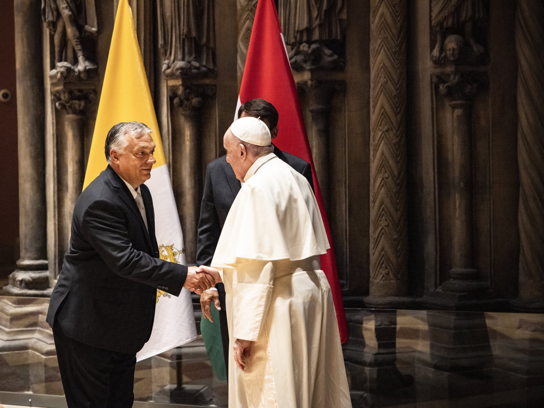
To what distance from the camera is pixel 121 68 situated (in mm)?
3600

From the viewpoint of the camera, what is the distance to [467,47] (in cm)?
401

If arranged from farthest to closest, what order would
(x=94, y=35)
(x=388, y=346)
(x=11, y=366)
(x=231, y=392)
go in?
(x=94, y=35) → (x=11, y=366) → (x=388, y=346) → (x=231, y=392)

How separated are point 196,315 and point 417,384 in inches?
71.7

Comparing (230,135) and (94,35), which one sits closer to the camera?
(230,135)

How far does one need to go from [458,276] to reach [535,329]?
116 centimetres

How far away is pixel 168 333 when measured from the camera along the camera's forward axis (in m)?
3.42

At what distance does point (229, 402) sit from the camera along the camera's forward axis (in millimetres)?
2298

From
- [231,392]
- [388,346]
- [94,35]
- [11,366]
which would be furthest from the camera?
[94,35]

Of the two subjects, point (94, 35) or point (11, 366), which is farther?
point (94, 35)

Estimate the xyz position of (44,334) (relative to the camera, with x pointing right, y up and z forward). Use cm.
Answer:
(-135, -78, 366)

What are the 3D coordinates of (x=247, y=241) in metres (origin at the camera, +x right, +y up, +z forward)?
(-0.08, -0.13, 2.09)

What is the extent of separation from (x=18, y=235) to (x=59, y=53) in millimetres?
6677

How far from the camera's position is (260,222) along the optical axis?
2107 mm

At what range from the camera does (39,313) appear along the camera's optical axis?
392 centimetres

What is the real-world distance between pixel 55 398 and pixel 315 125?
7.92 ft

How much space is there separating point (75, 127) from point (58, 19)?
2.67ft

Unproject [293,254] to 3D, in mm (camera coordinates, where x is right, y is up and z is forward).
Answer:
(75, -177, 2174)

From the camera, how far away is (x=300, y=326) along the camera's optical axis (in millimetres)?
2153

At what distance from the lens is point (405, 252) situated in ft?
13.6

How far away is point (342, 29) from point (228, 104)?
39.1 inches

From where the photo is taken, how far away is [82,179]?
4815 millimetres

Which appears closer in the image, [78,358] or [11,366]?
[78,358]
